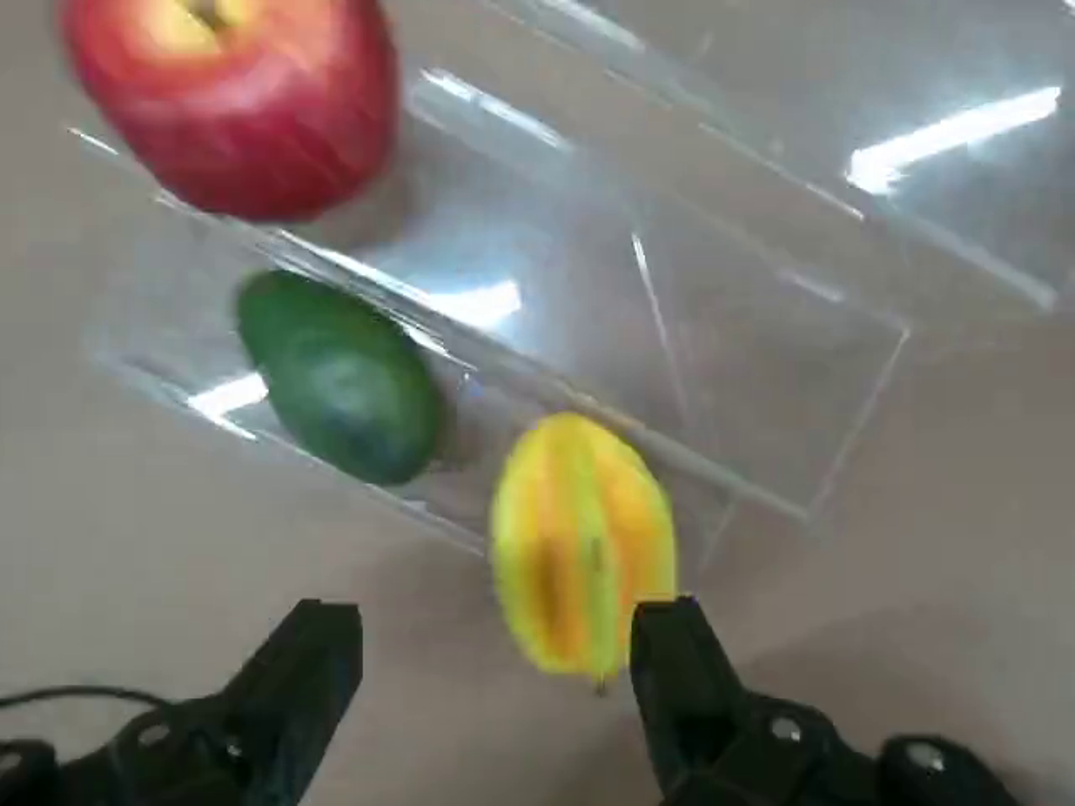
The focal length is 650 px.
Operator: Relative to the red apple, does the green avocado belong to the foreground or the background of the shot?
Robot: the background
Operator: Would the red apple survive a crop that discards the right half of the image?
Robot: yes
Operator: Leaving out the nearer of the green avocado and the red apple to the camera, is the green avocado the one left?
Robot: yes
